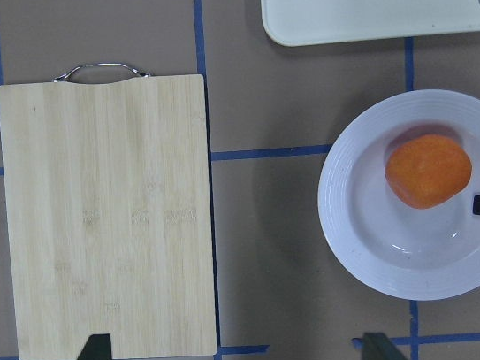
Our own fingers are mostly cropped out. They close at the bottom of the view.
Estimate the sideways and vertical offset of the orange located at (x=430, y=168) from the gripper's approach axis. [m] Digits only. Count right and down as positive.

[0.224, -0.057]

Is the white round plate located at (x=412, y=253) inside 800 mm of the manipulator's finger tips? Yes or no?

Yes

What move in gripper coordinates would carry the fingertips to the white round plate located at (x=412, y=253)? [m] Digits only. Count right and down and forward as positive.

[0.234, 0.045, 0.321]

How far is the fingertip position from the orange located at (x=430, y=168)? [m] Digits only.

0.361

